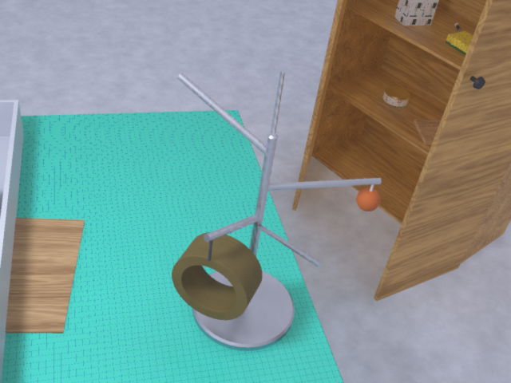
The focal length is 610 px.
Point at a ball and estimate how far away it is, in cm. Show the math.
Location: (368, 199)
Endpoints: (359, 208), (376, 191)
Span in pixels = √((376 − 359)² + (208 − 191)²) = 24 px
Actual span ≈ 3.0 cm
Distance from the camera = focal length × actual span ÷ span in pixels = 610 × 3.0 ÷ 24 = 76.2 cm
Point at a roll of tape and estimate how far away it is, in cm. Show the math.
Location: (211, 290)
Endpoints: (182, 255), (252, 296)
Span in pixels = √((252 − 182)² + (296 − 255)²) = 81 px
Actual span ≈ 9.8 cm
Distance from the camera = focal length × actual span ÷ span in pixels = 610 × 9.8 ÷ 81 = 73.8 cm
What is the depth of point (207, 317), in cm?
83.6
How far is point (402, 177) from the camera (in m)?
2.24
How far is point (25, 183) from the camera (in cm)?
101.9
